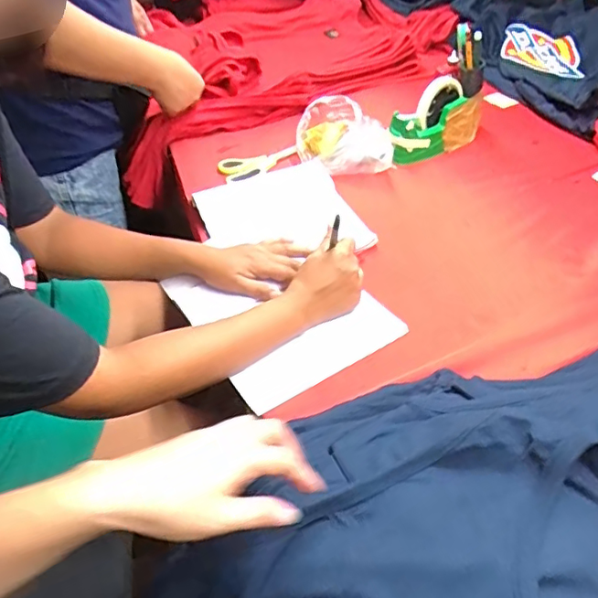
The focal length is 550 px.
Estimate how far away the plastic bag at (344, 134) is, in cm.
88.5
